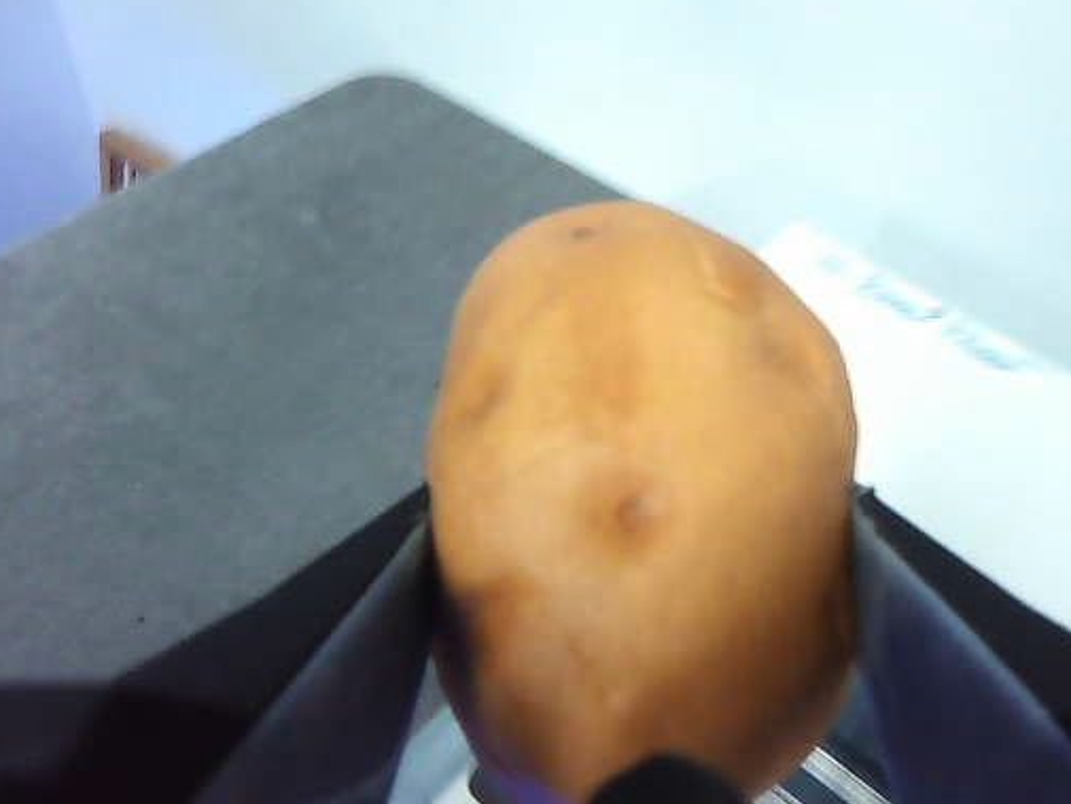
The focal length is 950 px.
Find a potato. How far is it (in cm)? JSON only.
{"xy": [643, 433], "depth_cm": 10.2}
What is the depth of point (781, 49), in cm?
69.1
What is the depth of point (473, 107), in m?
0.920
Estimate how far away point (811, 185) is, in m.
0.746
